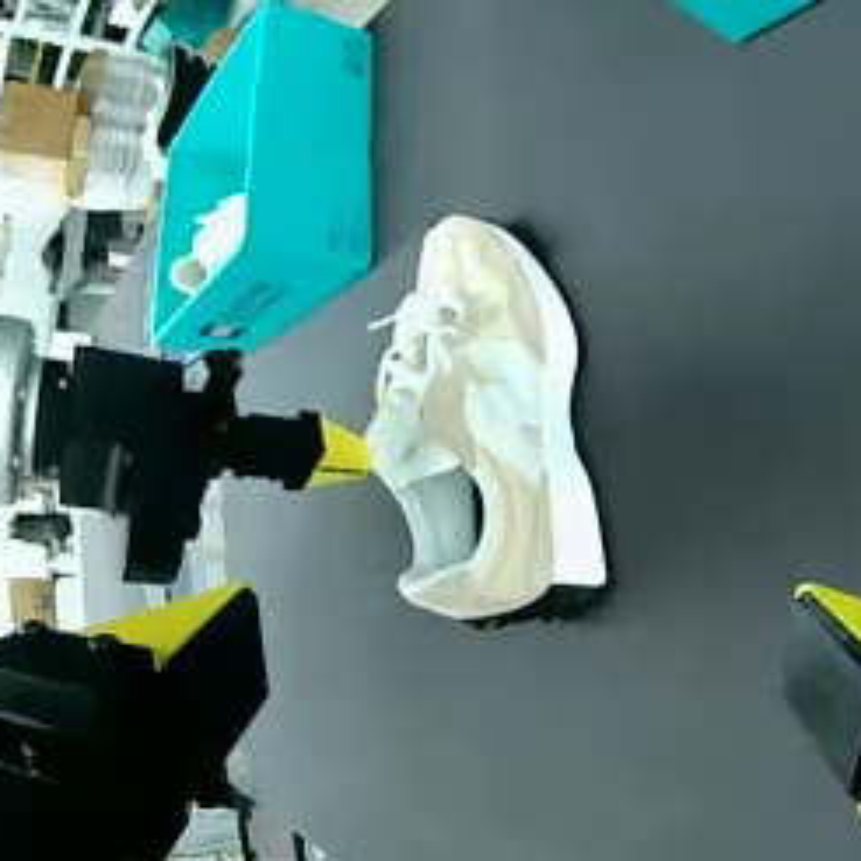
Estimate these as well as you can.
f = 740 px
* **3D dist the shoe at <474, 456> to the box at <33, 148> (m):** 2.85
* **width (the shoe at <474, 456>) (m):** 0.13
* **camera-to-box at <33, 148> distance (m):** 2.37
